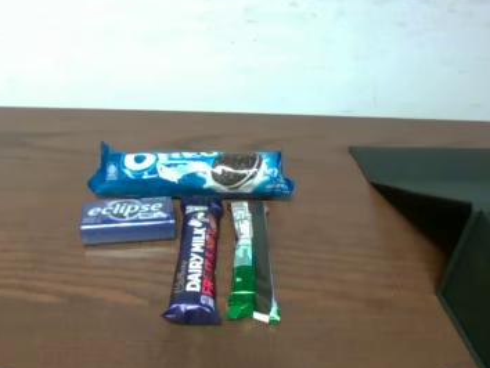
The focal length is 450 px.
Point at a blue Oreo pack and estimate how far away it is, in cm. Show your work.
Location: (222, 175)
Edges: (99, 169), (287, 177)
Size in the image = √((287 - 99)² + (177 - 169)²) = 188 px
Physical size ≈ 17.5 cm
Depth = focal length × physical size / size in the image = 450 × 17.5 / 188 = 41.9 cm
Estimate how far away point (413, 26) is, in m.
0.57
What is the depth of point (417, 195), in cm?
37.5
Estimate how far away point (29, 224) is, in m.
0.40
